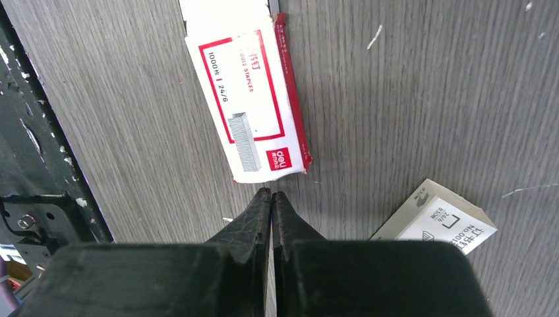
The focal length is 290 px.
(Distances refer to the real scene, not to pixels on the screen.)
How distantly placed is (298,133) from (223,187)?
6.2cm

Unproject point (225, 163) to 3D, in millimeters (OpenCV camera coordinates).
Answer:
(-27, 1, 155)

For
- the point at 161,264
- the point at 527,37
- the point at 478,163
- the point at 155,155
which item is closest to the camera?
the point at 161,264

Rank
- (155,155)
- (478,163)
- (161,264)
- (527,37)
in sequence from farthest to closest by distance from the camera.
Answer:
(155,155) → (478,163) → (527,37) → (161,264)

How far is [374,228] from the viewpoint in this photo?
154mm

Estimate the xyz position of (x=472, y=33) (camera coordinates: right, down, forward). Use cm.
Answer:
(7.3, -4.8, 10.5)

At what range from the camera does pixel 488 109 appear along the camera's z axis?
115 mm

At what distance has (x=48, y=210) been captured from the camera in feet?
0.63

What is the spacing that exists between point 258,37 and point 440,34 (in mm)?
69

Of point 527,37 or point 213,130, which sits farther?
point 213,130

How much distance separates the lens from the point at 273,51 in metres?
0.11

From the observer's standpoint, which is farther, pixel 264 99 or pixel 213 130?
pixel 213 130

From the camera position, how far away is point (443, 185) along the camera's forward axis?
0.14 meters

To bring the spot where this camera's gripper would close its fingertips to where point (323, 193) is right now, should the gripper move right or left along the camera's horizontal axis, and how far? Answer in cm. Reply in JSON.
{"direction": "right", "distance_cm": 2.8}

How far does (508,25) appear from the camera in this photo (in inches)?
3.99

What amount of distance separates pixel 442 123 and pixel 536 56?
0.123 feet

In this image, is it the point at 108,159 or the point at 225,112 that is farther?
the point at 108,159

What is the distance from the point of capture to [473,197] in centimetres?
13.4

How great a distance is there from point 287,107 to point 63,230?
0.19 m

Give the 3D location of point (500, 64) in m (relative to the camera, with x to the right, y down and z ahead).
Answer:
(0.086, -0.037, 0.107)

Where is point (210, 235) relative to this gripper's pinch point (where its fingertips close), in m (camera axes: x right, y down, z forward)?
(-0.039, 0.029, 0.034)

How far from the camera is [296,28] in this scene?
0.12 m

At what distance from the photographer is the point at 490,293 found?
0.518ft

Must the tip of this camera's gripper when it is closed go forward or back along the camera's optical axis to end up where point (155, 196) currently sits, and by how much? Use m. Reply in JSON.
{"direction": "forward", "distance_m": 0.029}

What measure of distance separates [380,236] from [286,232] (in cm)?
8.2

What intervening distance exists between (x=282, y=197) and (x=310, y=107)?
0.04m

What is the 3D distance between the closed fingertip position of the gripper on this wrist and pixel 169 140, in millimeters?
64
